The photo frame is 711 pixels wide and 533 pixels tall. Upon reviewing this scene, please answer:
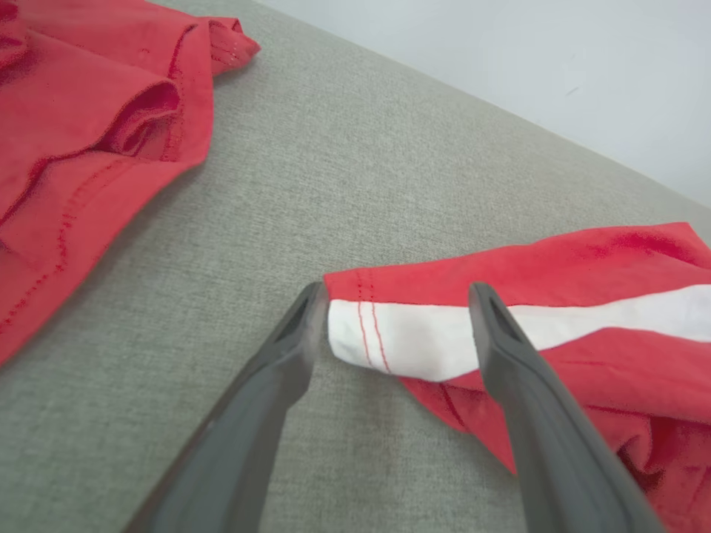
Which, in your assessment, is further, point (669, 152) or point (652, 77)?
point (669, 152)

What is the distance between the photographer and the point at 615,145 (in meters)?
0.507

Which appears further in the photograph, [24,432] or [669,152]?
[669,152]

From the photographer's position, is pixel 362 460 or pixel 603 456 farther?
pixel 362 460

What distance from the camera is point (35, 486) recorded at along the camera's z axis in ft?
0.305

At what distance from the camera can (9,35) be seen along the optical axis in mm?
122

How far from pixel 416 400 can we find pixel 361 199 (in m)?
0.091

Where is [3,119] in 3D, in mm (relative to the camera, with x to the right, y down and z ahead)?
(-110, -46, 116)

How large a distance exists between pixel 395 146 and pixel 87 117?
0.137 m

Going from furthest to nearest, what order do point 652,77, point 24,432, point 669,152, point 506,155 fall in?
point 669,152 > point 652,77 > point 506,155 > point 24,432

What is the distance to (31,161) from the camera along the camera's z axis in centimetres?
10.7

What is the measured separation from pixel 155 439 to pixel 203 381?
0.060 ft

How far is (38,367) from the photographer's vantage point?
0.104m

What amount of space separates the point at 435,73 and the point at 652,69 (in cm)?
28.3

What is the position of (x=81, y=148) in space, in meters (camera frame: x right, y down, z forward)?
(-0.083, -0.036, 0.114)

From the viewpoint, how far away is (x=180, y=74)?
6.01 inches

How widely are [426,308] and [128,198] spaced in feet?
0.336

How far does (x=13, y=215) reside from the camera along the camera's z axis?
4.21 inches

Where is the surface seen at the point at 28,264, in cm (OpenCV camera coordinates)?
(-9.3, -0.1, 10.9)

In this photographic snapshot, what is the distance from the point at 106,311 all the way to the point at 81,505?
0.051 metres

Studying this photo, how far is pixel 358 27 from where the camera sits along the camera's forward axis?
0.417m

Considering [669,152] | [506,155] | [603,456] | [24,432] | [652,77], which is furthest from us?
[669,152]

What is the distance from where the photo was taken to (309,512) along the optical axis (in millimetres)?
106
